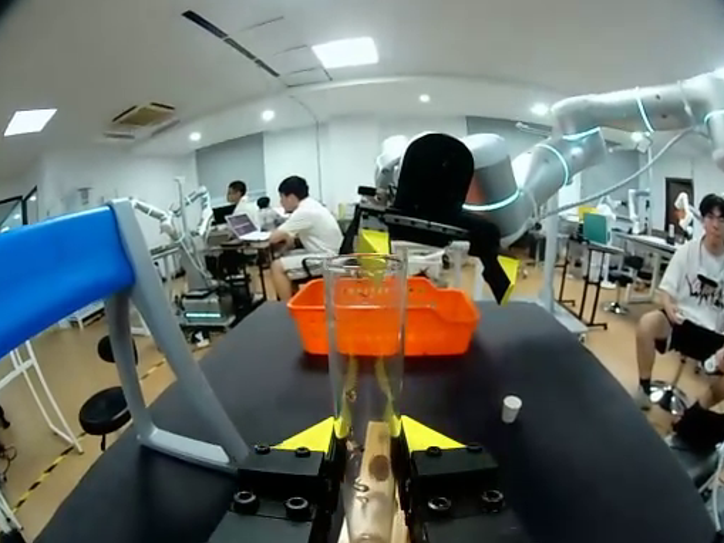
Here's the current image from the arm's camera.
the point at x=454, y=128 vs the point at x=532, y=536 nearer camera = The point at x=532, y=536
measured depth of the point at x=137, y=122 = 2.90 m
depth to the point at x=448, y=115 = 4.67 m
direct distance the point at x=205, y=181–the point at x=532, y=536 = 6.78 m
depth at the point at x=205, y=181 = 5.57 m
